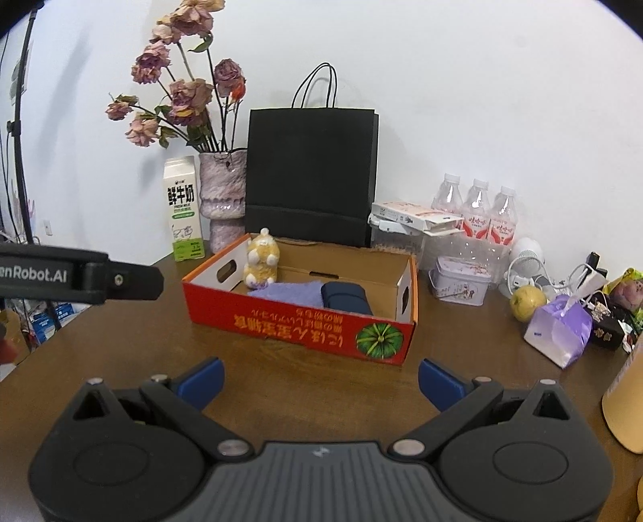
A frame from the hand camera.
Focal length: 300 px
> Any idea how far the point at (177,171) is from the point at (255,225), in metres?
It's about 0.217 m.
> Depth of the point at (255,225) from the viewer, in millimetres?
603 mm, roughly.
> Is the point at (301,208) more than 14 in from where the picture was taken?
Yes.
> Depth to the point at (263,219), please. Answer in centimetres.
It's roughly 59.2 cm from the lens.
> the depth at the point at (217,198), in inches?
I'd estimate 22.7 in.
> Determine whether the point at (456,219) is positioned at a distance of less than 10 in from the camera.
No.
